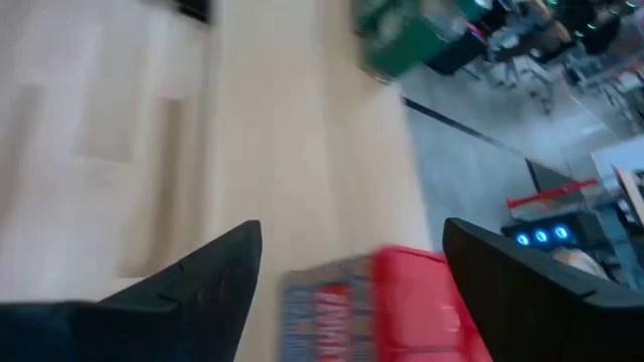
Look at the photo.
Query: Between the blurred red-lidded tin at (x=404, y=301) and pixel (x=392, y=233), what's the distance?
Result: 13.2 centimetres.
Query: Find the distance between pixel (x=260, y=70) and the camera.
Result: 23.2 centimetres.
Query: Please report the distance between the lens and the blurred red-lidded tin at (x=404, y=301).
Result: 12.6 centimetres.
Query: depth of pixel (x=186, y=74)
Result: 36.0 centimetres.
Query: Pixel (x=141, y=277) or pixel (x=564, y=84): which one is nearer the camera?
Result: Pixel (x=141, y=277).
Query: Which object, pixel (x=547, y=28) or pixel (x=110, y=223), has more distance to the camera?
Result: Pixel (x=547, y=28).
Query: Could you estimate how far pixel (x=392, y=233) is from the camera?
Result: 25.6 centimetres.
